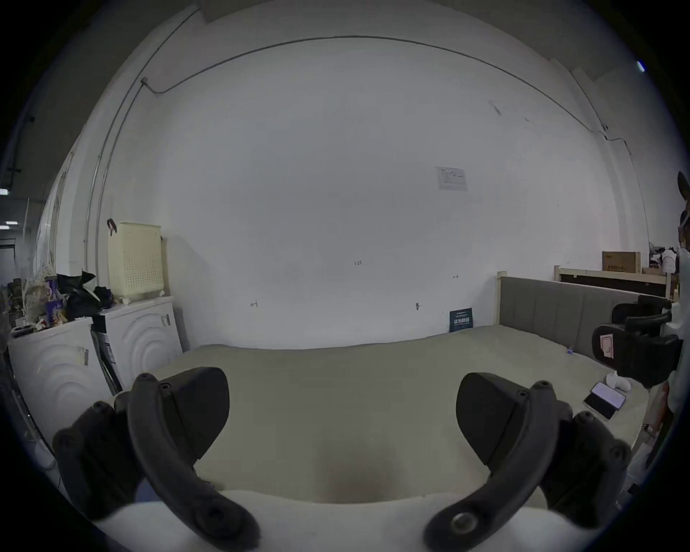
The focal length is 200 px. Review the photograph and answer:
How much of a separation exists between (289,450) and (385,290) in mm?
921

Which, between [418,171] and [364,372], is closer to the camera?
[364,372]

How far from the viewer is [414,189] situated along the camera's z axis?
112.2 centimetres

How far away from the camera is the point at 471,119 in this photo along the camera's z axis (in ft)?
3.51

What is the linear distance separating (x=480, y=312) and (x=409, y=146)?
118.9 centimetres

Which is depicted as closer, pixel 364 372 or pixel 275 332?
pixel 364 372

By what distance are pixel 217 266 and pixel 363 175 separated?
107.2cm

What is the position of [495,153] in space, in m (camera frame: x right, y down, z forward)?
(1.147, -0.947, 1.087)

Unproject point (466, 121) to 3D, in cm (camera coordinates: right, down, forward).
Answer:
(92.4, -118.8, 107.3)

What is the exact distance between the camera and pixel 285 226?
1.13 metres

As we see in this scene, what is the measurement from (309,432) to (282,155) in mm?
1396

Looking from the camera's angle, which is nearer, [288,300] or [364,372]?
[364,372]

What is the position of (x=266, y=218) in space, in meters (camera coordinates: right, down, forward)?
(-0.472, -0.349, 1.124)

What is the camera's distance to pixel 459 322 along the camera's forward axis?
1158 mm

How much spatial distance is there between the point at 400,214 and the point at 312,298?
2.318 ft

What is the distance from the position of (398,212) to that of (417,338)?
2.497 feet

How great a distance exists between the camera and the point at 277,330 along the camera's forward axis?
1150 millimetres

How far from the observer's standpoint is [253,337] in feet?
3.78

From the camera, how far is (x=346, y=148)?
3.616ft

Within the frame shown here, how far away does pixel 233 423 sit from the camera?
0.46 metres

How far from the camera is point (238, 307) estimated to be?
114.9cm
